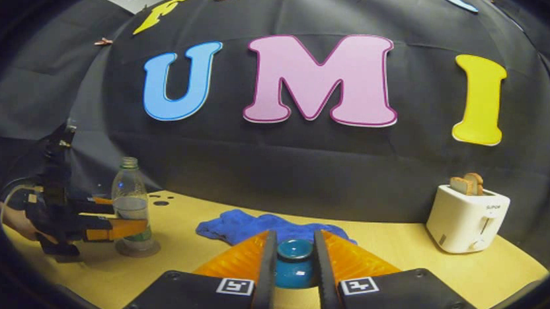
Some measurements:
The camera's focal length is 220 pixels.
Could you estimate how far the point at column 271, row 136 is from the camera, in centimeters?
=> 56.1 cm
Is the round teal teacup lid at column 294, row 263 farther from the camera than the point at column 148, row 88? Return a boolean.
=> false
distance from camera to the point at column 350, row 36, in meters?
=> 0.461 m
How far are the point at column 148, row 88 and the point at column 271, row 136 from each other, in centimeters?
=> 53.6 cm
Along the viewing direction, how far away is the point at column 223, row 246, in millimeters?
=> 402 mm
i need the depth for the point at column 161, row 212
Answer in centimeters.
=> 56.3 cm
